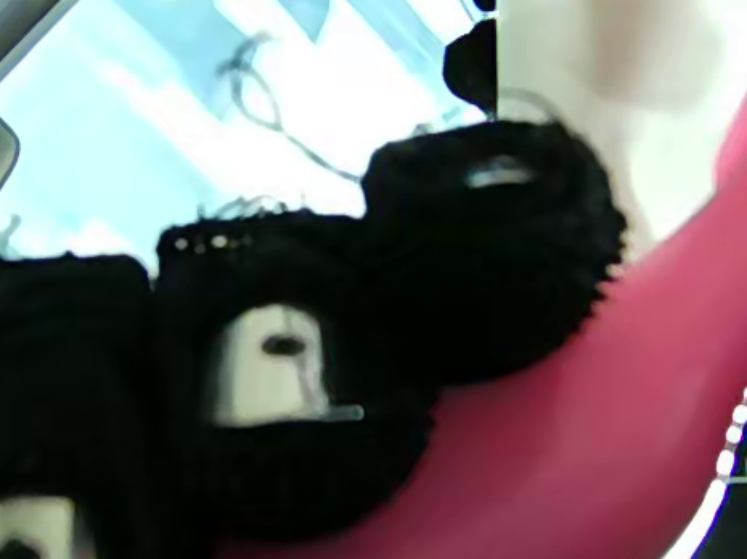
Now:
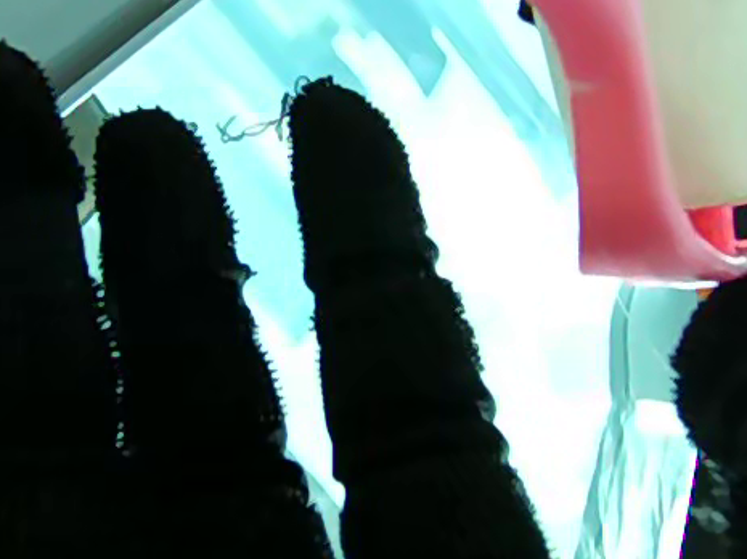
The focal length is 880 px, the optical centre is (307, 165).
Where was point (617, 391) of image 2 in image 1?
hidden
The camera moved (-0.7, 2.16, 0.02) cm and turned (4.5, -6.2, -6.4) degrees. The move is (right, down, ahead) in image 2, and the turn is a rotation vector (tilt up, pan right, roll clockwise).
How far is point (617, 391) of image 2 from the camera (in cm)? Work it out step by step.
In image 1: hidden, so can't triangulate
Depth by eye ≈ 101.9 cm
